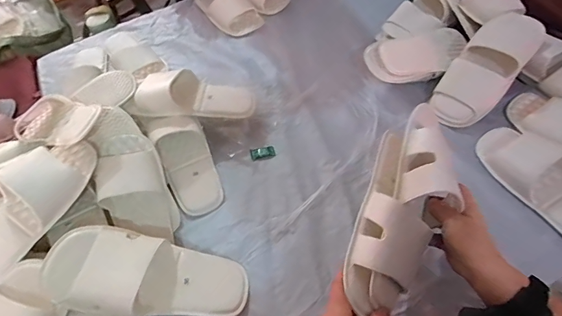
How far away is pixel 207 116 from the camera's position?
0.684 m

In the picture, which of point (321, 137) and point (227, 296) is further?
point (321, 137)

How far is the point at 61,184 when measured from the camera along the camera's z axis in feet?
1.741

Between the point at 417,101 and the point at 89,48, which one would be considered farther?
the point at 89,48

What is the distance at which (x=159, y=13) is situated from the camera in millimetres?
975

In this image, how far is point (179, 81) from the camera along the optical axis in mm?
667

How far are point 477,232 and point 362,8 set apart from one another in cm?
71.0

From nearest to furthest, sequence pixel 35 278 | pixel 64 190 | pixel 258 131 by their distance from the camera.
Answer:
pixel 35 278 < pixel 64 190 < pixel 258 131

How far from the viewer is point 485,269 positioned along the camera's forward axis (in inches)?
17.38

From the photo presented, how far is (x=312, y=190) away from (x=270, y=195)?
0.073m

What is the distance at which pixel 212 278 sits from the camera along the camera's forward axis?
543 mm

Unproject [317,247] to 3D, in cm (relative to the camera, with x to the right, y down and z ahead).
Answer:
(5.8, 14.1, 58.4)

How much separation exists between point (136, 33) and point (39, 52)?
29.0cm

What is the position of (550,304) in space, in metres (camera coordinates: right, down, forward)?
(0.292, 0.160, 0.412)

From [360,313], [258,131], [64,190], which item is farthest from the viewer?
[258,131]

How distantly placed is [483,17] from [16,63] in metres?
1.071

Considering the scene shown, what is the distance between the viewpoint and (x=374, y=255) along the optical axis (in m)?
0.430

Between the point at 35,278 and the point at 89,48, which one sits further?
the point at 89,48

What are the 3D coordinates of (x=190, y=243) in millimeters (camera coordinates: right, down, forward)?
(-149, 141, 602)

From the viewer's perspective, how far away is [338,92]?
28.87 inches

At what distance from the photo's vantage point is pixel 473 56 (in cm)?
68.5

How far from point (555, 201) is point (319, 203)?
36.1cm

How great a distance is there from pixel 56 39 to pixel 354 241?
1029 mm
